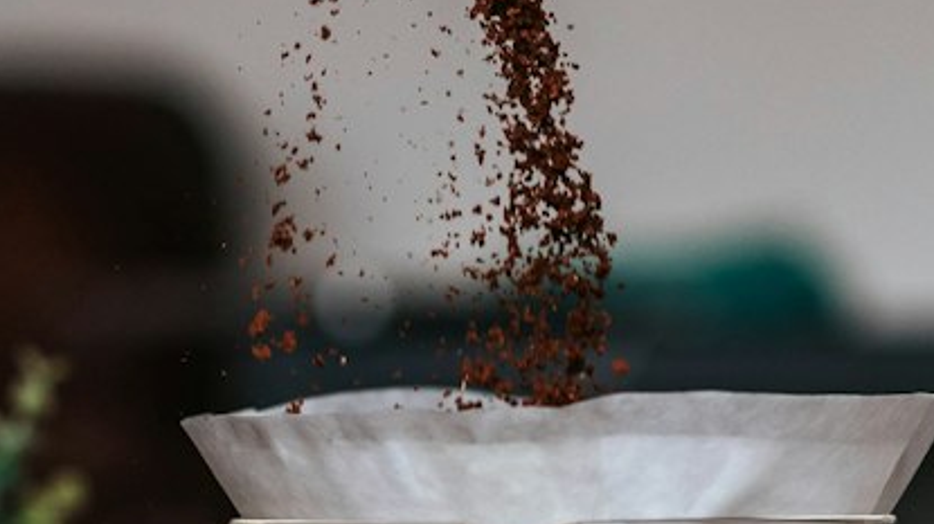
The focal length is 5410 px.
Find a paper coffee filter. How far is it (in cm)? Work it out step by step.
Location: (563, 455)
Edges: (212, 462), (928, 448)
Size in the image = sqrt((928 - 212)**2 + (462 - 448)**2) = 716 px
Physical size ~ 11.8 cm
Depth = focal length * physical size / size in the image = 5410 * 11.8 / 716 = 89.2 cm
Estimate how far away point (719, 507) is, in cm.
89.9
